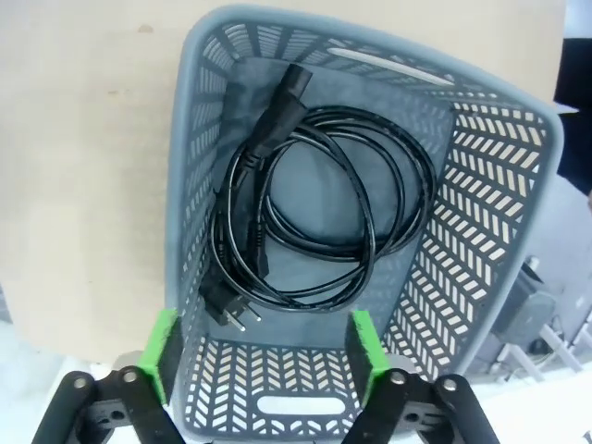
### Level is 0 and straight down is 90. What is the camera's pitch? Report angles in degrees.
Roughly 67°.

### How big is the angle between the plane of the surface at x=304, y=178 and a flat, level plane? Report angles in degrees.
Roughly 1°.

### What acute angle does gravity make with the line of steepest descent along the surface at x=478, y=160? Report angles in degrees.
Roughly 3°.

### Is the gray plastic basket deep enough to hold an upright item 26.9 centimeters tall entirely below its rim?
No.

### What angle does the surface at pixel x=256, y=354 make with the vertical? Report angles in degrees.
Roughly 4°.

